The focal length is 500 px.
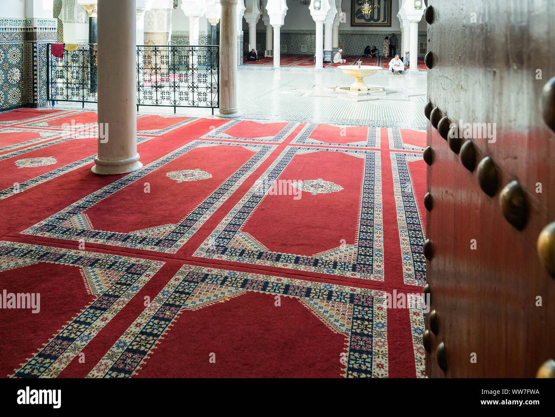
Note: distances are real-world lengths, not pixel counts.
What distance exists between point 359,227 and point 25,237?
1563 millimetres

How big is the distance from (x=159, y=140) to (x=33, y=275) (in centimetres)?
273

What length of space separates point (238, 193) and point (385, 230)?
96 cm

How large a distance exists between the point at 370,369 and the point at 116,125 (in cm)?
256

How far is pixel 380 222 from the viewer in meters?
2.55

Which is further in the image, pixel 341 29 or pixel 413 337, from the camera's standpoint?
pixel 341 29

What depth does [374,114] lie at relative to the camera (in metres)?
6.23

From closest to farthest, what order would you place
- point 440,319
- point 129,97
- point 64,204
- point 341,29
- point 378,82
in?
point 440,319, point 64,204, point 129,97, point 378,82, point 341,29

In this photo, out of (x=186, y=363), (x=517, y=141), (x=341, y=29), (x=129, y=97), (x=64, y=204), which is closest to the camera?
(x=517, y=141)

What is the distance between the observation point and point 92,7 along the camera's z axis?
25.8ft

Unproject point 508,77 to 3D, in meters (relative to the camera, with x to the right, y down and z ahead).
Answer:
(0.15, -0.08, 0.32)

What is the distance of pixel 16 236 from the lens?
2.26 meters

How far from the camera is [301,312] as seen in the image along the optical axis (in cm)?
166

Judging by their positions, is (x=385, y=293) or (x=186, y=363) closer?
(x=186, y=363)

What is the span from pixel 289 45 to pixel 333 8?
607 centimetres

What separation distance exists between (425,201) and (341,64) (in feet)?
50.4

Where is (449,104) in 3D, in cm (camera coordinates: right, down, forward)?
(19, -12, 56)

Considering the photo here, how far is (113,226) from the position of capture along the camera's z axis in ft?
7.94

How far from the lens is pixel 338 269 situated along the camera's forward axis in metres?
2.01

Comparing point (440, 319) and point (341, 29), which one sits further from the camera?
point (341, 29)

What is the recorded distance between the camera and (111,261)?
6.70 feet

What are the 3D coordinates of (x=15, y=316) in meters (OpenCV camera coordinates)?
(-0.84, 0.34, 1.59)

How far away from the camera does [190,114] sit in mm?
6017
